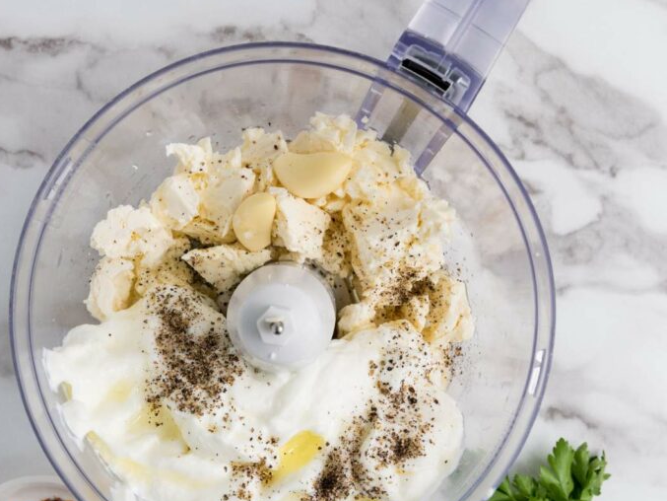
- Quick one: depth of the clear plastic bowl seen at (289, 105)? In cm, please.
- approx. 58 cm
